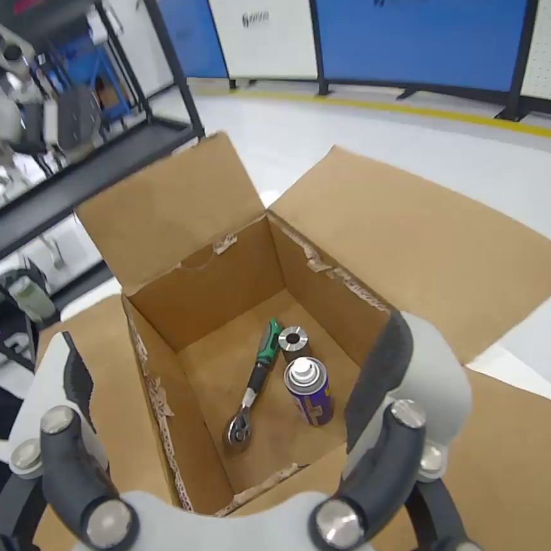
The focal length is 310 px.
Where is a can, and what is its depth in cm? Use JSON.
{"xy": [305, 374], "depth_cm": 31.1}
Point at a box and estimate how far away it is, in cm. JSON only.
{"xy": [362, 238], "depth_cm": 31.4}
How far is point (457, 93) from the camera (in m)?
1.828
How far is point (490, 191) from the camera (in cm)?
133.0
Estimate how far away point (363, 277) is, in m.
0.294
